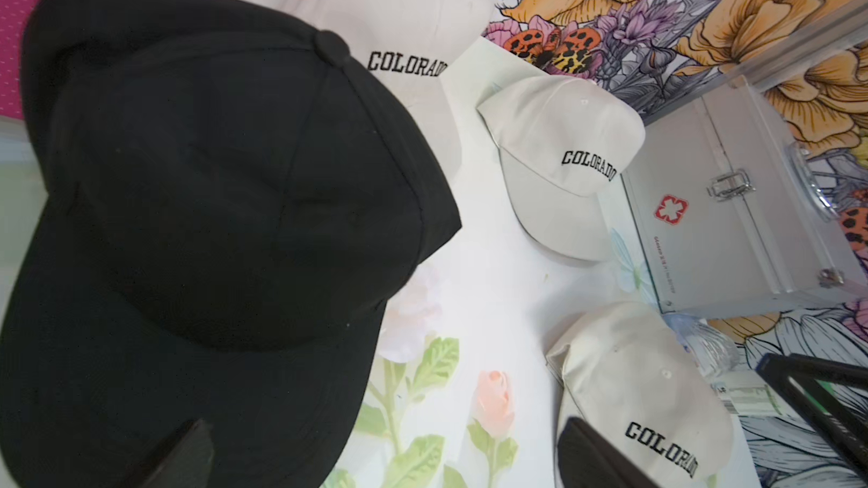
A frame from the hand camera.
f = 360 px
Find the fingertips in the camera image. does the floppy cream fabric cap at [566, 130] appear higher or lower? Higher
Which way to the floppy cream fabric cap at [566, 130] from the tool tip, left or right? Right
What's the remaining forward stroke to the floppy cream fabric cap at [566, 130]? ~0.359 m
